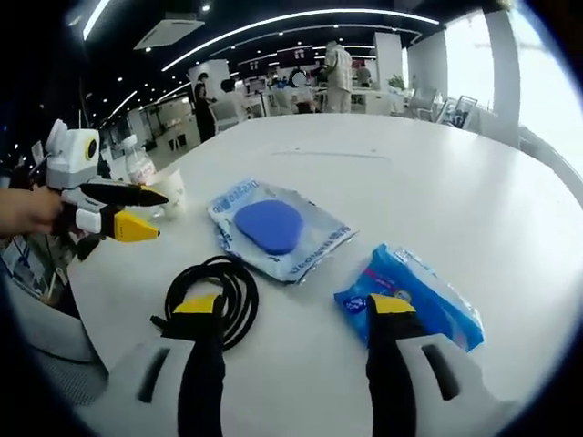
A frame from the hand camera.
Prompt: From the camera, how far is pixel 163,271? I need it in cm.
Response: 21.7 cm.

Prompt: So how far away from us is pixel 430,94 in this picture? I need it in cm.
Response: 177.4 cm.

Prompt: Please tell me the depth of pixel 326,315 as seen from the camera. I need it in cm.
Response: 15.6 cm.

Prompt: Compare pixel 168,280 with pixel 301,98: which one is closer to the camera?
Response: Pixel 168,280.

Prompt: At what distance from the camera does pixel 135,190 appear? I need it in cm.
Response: 19.9 cm.

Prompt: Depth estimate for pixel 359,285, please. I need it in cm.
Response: 15.7 cm.

